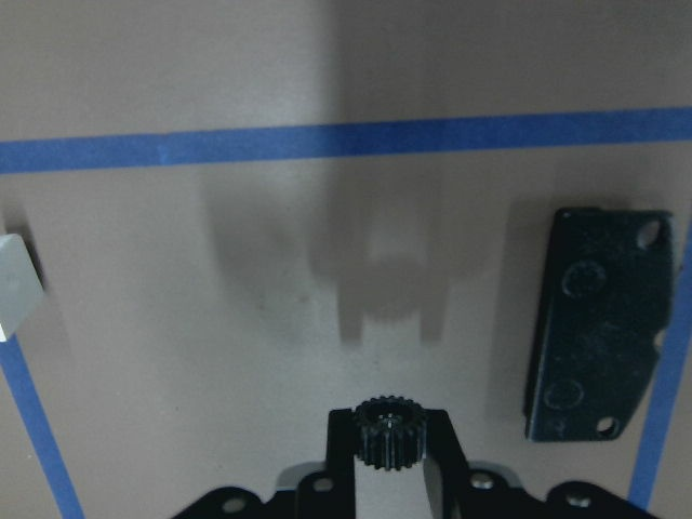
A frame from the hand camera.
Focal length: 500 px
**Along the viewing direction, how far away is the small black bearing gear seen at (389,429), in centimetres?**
~14.0 centimetres.

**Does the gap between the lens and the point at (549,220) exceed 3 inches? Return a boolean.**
True

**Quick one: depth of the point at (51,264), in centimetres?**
~16.9 centimetres.

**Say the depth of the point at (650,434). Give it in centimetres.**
~19.8 centimetres.

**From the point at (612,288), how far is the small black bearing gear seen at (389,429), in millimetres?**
~86 millimetres.

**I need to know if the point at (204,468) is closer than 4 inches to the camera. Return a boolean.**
False

